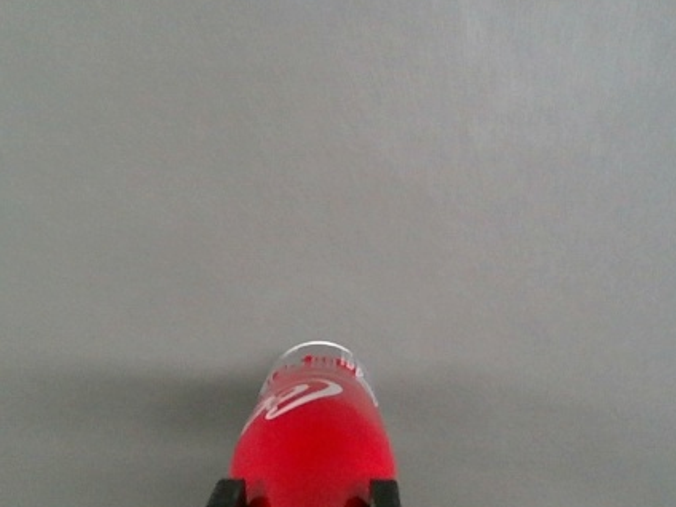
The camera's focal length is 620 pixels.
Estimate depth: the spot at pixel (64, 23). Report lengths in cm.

34.4 centimetres

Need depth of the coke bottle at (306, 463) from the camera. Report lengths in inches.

5.8 inches

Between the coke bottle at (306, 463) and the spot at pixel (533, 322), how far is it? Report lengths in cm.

23.3 centimetres

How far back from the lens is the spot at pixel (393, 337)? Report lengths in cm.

35.0 centimetres

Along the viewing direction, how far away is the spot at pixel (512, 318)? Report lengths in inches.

13.7 inches

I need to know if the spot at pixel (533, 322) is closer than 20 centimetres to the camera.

no

